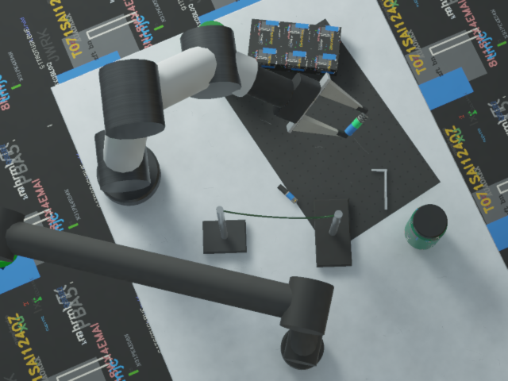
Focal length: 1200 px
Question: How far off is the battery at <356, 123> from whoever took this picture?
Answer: The depth is 2.08m.

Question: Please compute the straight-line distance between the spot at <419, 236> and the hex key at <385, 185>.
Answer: Looks like 0.16m.

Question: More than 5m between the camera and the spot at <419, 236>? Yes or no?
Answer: no

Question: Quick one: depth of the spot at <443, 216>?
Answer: 2.09m from the camera.

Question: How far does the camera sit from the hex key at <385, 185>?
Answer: Roughly 2.22m from the viewpoint.

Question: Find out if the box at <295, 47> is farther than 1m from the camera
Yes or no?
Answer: yes

